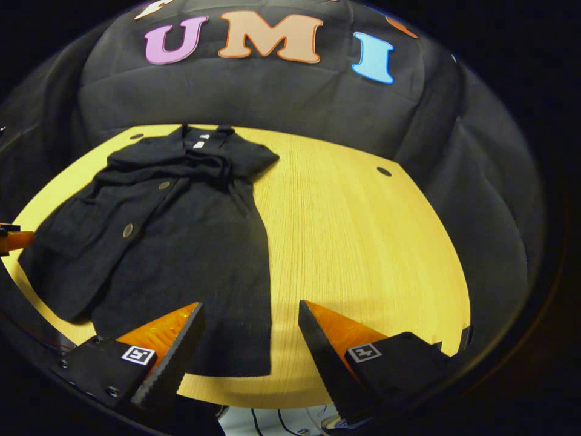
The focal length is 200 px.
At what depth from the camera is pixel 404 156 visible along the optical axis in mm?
794

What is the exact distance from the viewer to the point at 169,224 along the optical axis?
0.732 feet

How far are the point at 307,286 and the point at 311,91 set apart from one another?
744mm

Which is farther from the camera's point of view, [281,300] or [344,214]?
[344,214]

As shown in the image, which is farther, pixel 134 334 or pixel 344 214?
pixel 344 214

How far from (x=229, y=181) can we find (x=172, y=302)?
0.730 feet

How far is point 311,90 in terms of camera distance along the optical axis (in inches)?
23.99

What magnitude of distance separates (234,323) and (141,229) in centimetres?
17.6

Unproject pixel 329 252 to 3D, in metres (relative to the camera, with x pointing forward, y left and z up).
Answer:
(0.260, -0.053, -0.050)

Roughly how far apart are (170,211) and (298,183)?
23.4 cm

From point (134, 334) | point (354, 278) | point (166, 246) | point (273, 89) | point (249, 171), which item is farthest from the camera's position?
point (273, 89)

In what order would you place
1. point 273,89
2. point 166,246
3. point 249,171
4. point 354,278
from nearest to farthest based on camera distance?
1. point 166,246
2. point 354,278
3. point 249,171
4. point 273,89

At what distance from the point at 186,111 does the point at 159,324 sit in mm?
865

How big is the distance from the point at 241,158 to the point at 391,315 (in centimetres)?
36.7

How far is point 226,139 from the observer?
44.5cm

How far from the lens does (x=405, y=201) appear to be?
1.579ft

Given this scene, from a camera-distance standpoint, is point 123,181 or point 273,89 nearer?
point 123,181

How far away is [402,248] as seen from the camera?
32.1 centimetres

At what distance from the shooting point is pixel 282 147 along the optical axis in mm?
529

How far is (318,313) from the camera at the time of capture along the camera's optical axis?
121mm

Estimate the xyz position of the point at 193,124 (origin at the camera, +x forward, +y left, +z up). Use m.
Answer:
(0.686, 0.376, 0.462)

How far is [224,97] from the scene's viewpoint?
61.5cm

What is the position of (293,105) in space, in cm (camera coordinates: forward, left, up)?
(65.9, -3.6, 48.7)
